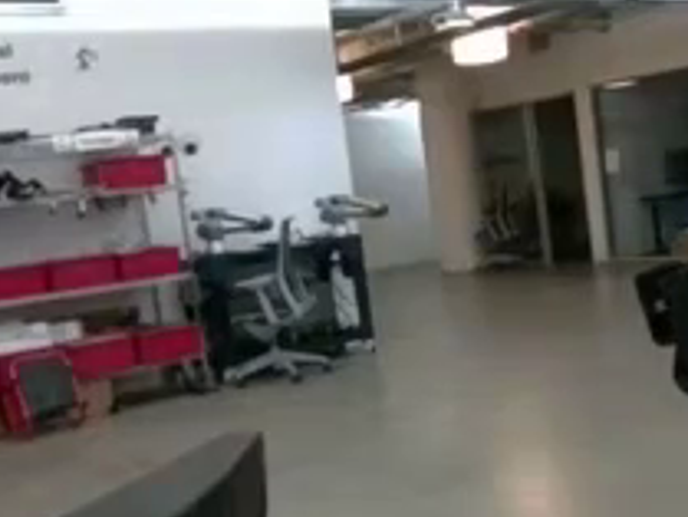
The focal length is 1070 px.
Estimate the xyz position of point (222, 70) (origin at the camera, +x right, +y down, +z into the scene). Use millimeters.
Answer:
(-534, -854, 5014)

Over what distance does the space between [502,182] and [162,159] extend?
1.70 metres

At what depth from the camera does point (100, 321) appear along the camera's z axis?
4617 mm

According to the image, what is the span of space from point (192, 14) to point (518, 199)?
1791 mm

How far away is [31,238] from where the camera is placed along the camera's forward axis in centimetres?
450.3

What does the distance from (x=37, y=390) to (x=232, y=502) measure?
14.837 feet

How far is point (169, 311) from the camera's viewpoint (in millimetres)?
4718

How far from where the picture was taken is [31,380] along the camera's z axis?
4420 millimetres

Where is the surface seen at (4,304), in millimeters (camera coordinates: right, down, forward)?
(-1299, 184, 4368)

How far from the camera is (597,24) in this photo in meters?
5.32

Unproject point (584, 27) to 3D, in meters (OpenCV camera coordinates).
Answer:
(1.234, -1.176, 5.339)

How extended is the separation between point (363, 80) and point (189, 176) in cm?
109.4

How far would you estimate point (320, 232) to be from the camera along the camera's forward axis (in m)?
5.01

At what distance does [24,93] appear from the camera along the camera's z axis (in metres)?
4.60

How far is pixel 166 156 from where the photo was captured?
471.7cm

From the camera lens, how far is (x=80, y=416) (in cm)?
455.2

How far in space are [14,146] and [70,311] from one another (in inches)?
27.35

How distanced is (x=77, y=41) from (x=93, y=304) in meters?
1.12
